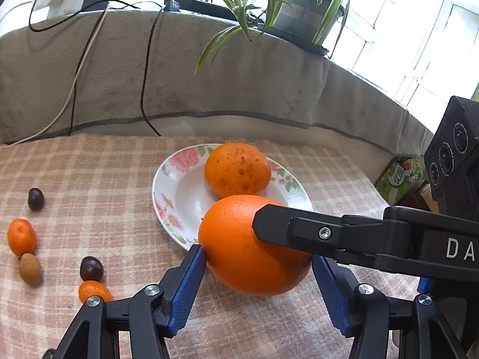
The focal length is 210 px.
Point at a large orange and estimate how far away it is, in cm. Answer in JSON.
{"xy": [252, 266], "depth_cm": 10.9}
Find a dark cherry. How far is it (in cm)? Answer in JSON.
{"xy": [90, 266], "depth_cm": 12.6}
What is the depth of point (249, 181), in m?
0.220
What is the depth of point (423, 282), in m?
0.089
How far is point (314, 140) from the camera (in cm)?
47.7
